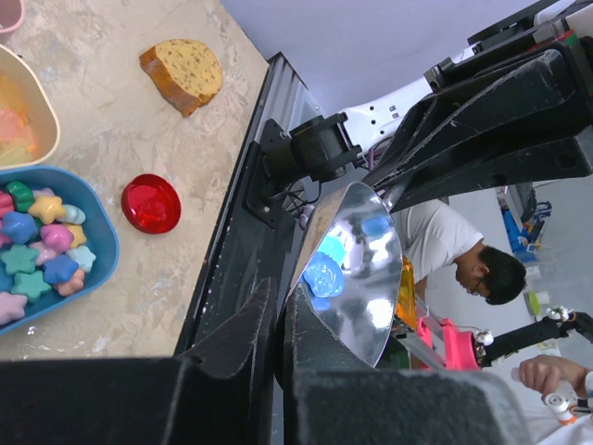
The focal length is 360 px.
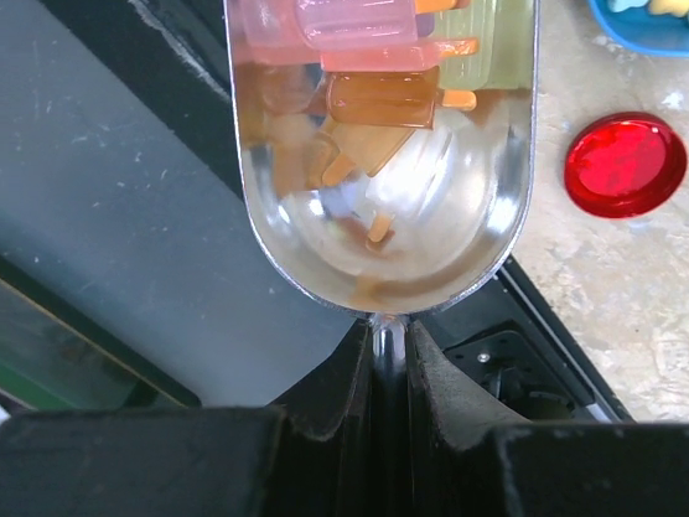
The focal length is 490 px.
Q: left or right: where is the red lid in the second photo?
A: right
